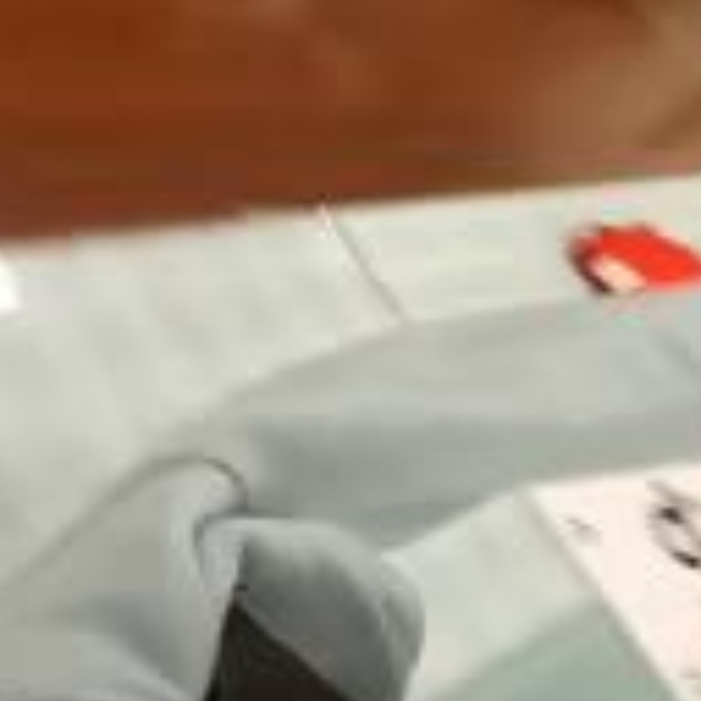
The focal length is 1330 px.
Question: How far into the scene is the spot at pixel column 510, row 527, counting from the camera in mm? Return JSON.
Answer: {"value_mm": 1019}

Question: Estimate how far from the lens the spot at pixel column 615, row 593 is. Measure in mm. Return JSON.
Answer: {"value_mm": 1055}

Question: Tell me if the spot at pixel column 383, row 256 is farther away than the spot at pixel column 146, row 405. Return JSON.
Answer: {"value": true}

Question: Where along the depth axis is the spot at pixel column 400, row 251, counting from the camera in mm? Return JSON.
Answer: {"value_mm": 1146}

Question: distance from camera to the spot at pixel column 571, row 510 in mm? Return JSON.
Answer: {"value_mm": 1085}

